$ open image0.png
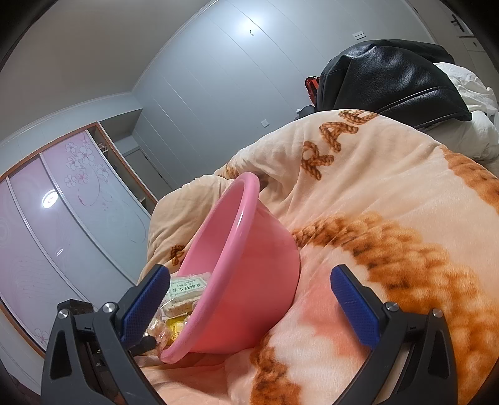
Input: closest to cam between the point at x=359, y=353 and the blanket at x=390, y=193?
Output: point at x=359, y=353
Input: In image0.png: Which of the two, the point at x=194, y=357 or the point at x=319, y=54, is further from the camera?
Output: point at x=319, y=54
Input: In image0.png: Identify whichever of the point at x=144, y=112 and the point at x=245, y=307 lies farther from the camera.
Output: point at x=144, y=112
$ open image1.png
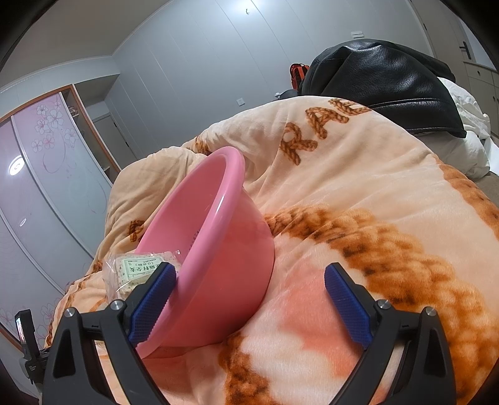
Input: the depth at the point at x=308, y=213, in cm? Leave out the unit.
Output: 22.1
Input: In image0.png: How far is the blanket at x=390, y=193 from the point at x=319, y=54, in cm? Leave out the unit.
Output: 253.8
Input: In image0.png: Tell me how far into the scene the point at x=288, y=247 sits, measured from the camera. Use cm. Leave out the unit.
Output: 23.0
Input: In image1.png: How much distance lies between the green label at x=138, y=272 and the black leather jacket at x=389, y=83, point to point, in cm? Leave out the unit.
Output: 58.5
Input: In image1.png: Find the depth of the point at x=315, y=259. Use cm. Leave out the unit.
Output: 15.2
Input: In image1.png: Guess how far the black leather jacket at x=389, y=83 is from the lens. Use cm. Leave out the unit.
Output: 24.2
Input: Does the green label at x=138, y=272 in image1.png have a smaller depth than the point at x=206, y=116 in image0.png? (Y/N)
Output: Y
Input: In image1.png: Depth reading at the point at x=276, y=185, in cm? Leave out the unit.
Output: 35.4
